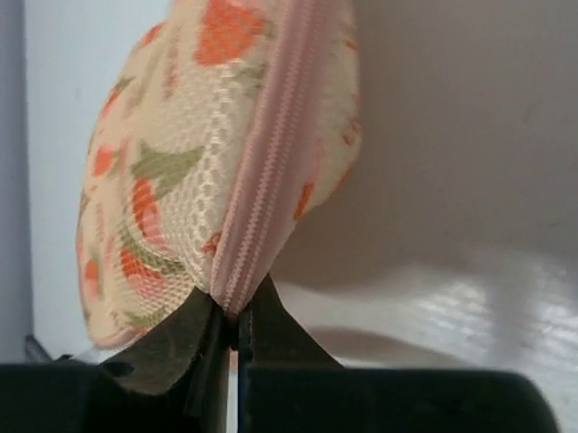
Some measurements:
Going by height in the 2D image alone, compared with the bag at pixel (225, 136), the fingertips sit lower.
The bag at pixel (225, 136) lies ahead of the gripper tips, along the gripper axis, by 0.009 meters.
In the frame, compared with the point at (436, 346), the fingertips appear higher.
